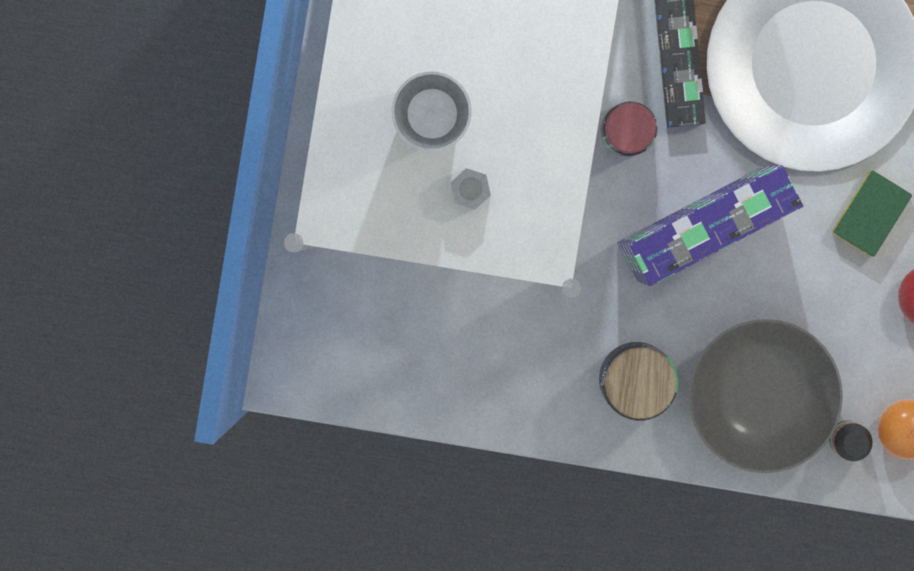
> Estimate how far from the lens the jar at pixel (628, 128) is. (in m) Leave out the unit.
3.92
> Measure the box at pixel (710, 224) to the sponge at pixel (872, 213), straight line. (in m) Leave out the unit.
0.33
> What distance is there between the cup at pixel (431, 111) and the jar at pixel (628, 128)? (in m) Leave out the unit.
0.44
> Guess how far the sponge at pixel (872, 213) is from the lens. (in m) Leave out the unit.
3.99
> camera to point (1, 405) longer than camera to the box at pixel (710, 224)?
yes
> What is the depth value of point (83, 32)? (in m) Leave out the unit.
4.77
